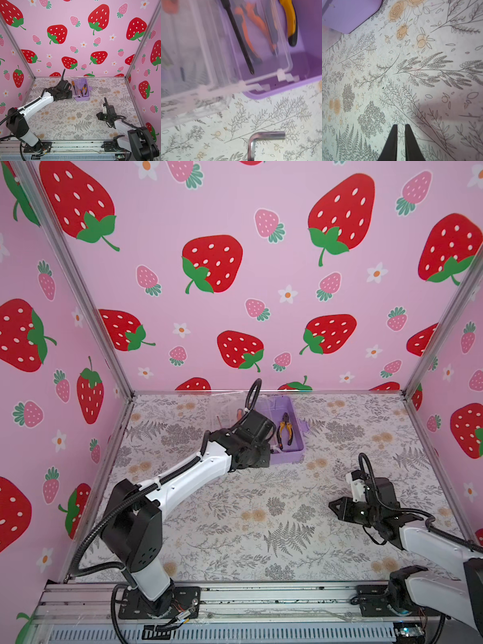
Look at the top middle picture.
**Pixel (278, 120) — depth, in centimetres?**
roughly 23.8cm

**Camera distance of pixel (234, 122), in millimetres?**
roughly 232mm

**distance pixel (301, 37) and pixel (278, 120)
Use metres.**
roughly 0.155m

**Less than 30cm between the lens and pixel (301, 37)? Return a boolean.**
true

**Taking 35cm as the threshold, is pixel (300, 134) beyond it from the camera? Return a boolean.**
false

